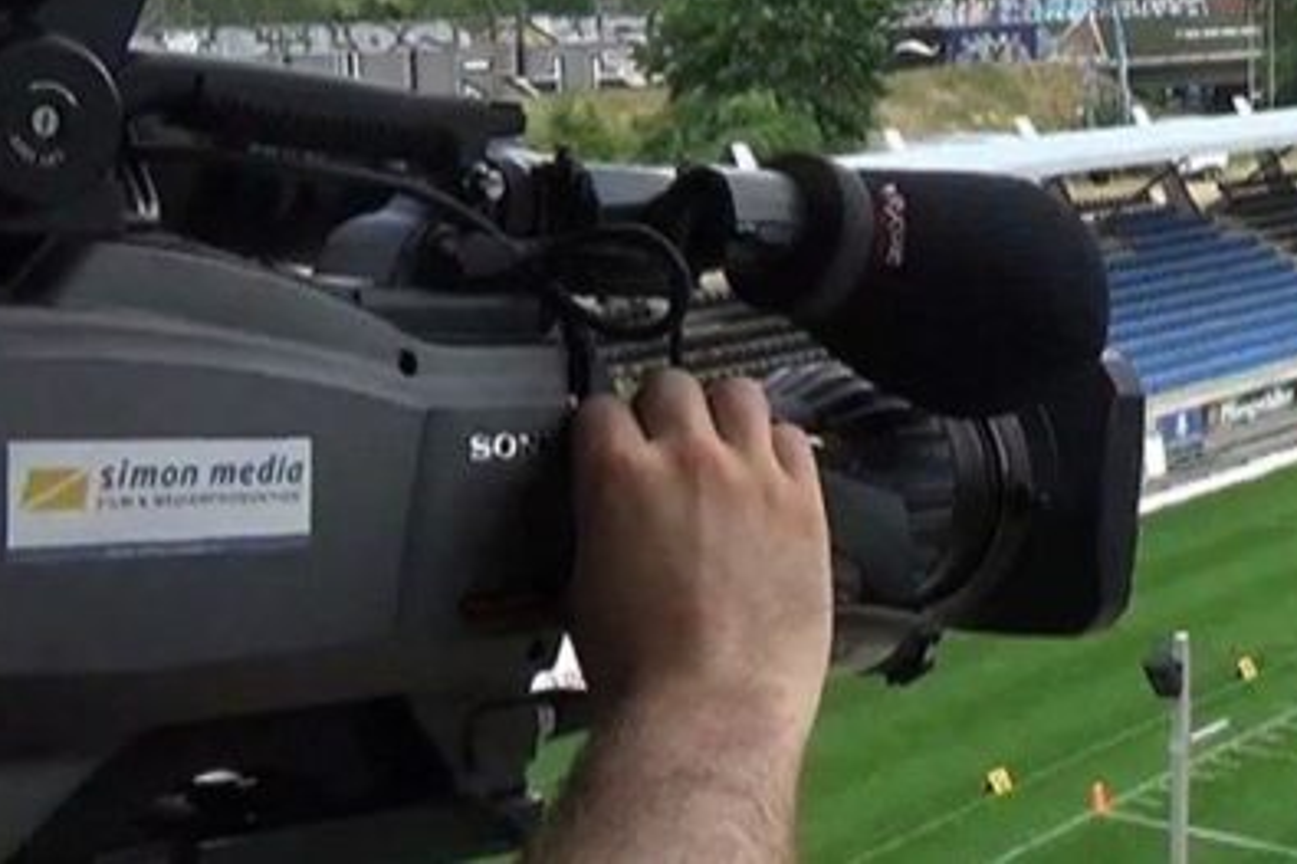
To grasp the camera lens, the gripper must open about 9 cm.
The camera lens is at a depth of 179 cm.
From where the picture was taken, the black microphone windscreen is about 176 cm away.
